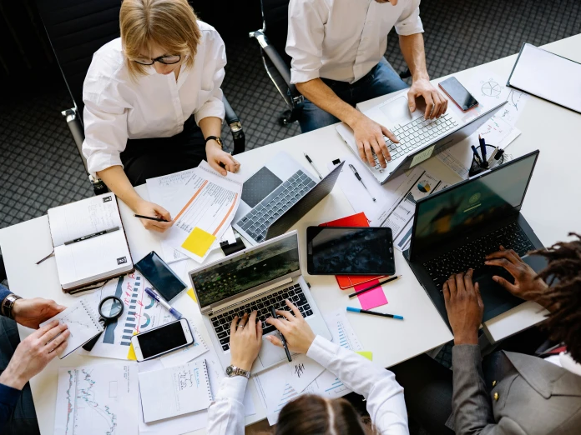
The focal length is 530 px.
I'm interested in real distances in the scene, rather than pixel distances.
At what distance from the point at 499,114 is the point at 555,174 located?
11.8 inches

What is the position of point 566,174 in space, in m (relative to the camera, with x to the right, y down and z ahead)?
(0.97, -0.15, 1.84)

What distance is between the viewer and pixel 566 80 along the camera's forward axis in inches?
79.1

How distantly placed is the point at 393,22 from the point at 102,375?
5.44ft

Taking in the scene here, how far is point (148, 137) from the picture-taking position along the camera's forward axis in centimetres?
204

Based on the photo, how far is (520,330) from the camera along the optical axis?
1.57m

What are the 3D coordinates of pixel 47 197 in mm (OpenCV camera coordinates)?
(-1198, -97, 2642)

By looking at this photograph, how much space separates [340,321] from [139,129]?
3.31 feet

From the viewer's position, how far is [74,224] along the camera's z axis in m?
1.70

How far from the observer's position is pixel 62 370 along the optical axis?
4.92 feet

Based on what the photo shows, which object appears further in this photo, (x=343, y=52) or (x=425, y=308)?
(x=343, y=52)

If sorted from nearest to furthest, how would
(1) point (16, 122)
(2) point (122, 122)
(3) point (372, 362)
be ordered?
1. (3) point (372, 362)
2. (2) point (122, 122)
3. (1) point (16, 122)

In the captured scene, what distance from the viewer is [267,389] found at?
149 centimetres

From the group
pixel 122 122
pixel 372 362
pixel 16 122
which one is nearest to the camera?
pixel 372 362

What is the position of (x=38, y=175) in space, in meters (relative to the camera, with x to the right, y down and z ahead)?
(-1.27, -0.21, 2.70)

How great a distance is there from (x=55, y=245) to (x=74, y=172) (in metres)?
1.17

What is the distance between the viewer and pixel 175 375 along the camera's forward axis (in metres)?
1.50

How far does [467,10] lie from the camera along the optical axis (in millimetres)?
3259

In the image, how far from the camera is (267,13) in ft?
6.90

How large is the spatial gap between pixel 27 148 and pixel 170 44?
1.56 m

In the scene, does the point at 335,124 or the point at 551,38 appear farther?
the point at 551,38

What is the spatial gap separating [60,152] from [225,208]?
56.5 inches

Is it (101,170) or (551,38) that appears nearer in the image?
(101,170)
